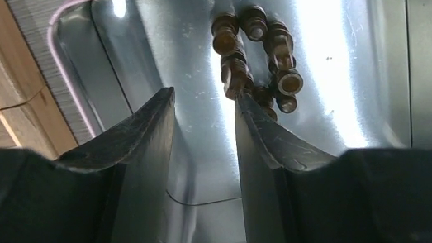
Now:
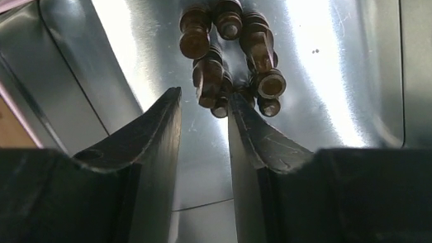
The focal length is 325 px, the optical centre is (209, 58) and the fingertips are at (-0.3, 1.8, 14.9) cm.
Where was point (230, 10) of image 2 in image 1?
[257, 16]
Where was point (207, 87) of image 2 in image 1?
[234, 81]
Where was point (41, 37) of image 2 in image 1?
[90, 34]
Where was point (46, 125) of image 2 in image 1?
[94, 111]
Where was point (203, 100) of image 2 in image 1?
[231, 92]
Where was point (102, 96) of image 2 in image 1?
[136, 89]
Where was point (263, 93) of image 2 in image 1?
[282, 90]
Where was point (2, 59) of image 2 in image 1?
[64, 49]
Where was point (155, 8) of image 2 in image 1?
[190, 13]
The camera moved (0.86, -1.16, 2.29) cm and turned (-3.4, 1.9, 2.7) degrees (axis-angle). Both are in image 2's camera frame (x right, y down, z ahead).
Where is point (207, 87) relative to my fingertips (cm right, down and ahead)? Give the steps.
Same point in image 1: (234, 81)
Lens distortion: small
With the camera's turn undone = (234, 81) rotated by (3.4, -1.9, -2.7) degrees = (224, 61)
Disparity in y = 61 - 87 = -26 px
Pixels from centre = 61 - 58 = 3 px
Depth = (focal length · move down - pixels from centre · move ahead) / disparity = (325 · (-1.16) - 3 · 2.29) / (-26) = (-377 - 6.87) / (-26) = -383.87 / (-26) = 14.8 cm
Right of the camera = (x - centre x) · depth / focal length = (207 - 209) · 14.8 / 325 = -0.1 cm
Down from the camera = (y - centre y) · depth / focal length = (87 - 58) · 14.8 / 325 = 1.3 cm
From the fingertips = (right, down, depth) - fingertips = (-0.1, 1.3, 14.8) - (-0.3, 1.8, 14.9) = (0.2, -0.5, -0.1) cm
Between the fingers? yes
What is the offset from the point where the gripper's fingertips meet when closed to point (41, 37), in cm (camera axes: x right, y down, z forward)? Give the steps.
Same point in image 1: (90, 34)
Lens distortion: small
With the camera's turn undone = (90, 34) rotated by (3.4, -1.9, -2.7) degrees = (75, 20)
Disparity in x = 75 - 41 = 34 px
Pixels from centre = 75 - 209 = -134 px
Depth = (focal length · move right - pixels from centre · move ahead) / disparity = (325 · 0.86 - (-134) · 2.29) / 34 = (279.5 - (-306.86)) / 34 = 586.36 / 34 = 17.2 cm
Right of the camera = (x - centre x) · depth / focal length = (41 - 209) · 17.2 / 325 = -8.9 cm
Down from the camera = (y - centre y) · depth / focal length = (37 - 58) · 17.2 / 325 = -1.1 cm
From the fingertips = (right, down, depth) - fingertips = (-8.9, -1.1, 17.2) - (-0.3, 1.8, 14.9) = (-8.6, -2.9, 2.3) cm
Between the fingers? no
